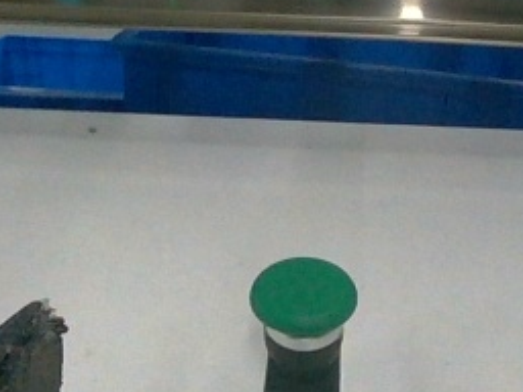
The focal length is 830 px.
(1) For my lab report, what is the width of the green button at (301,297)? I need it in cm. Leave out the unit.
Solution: 3.7
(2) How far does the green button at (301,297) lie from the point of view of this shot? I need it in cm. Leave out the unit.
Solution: 29.0
